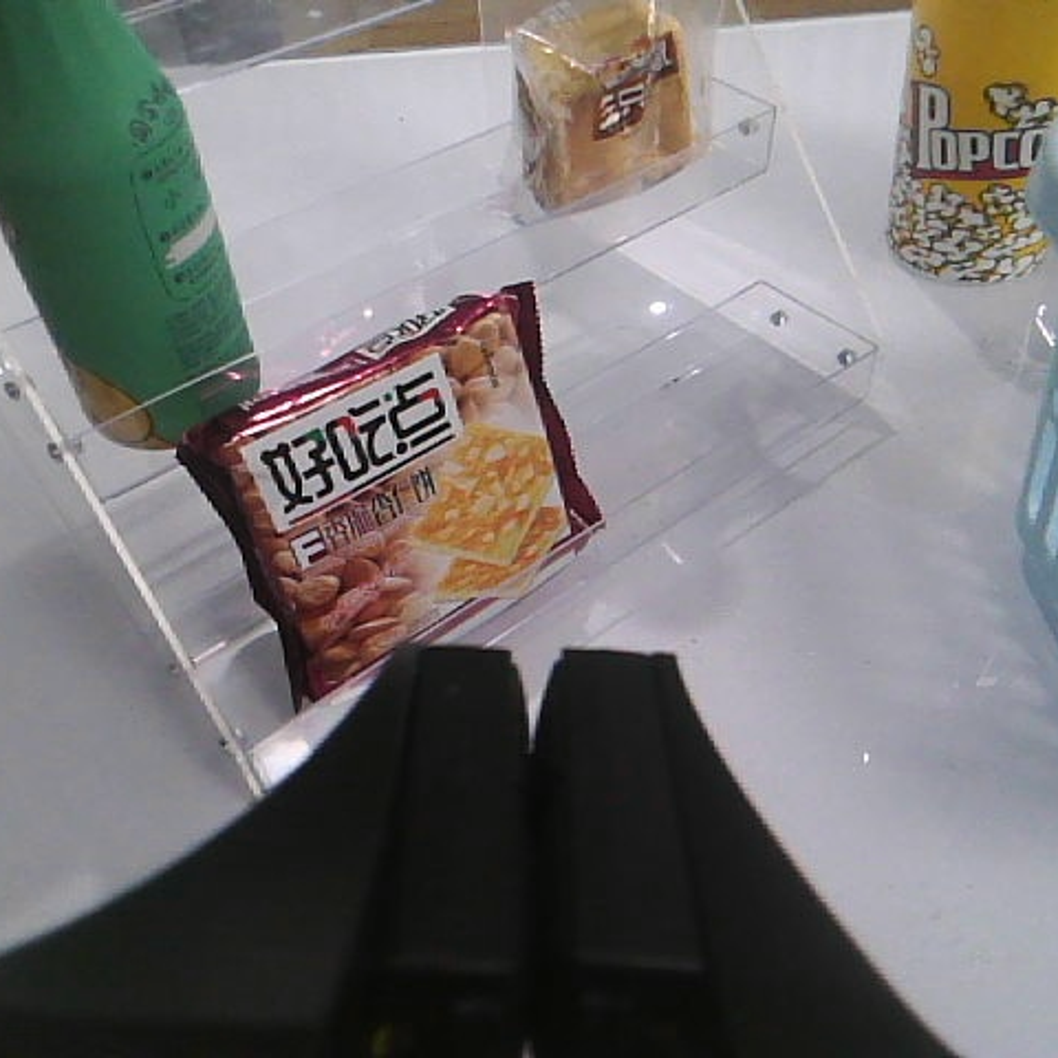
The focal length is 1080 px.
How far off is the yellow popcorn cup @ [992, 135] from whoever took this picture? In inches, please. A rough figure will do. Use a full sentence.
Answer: In this image, the depth of the yellow popcorn cup @ [992, 135] is roughly 21 in.
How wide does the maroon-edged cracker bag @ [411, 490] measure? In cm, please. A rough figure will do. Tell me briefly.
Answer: The maroon-edged cracker bag @ [411, 490] has a width of 14 cm.
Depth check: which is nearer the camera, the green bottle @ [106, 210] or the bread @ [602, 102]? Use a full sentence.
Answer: Of the green bottle @ [106, 210] and the bread @ [602, 102], the camera is closer to the green bottle.
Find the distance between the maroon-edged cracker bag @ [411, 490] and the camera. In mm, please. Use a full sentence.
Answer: The maroon-edged cracker bag @ [411, 490] appears at a camera distance of 400 mm.
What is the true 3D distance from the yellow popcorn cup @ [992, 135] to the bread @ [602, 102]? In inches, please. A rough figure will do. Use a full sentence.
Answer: The actual distance between the yellow popcorn cup @ [992, 135] and the bread @ [602, 102] is close to 9 in.
